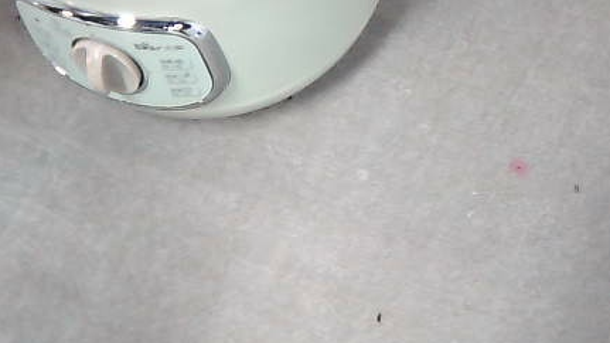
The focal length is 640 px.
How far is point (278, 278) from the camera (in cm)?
40.1
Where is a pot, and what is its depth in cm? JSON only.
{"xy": [194, 30], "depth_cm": 32.9}
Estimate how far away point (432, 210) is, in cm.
40.6
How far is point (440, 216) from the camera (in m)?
0.41
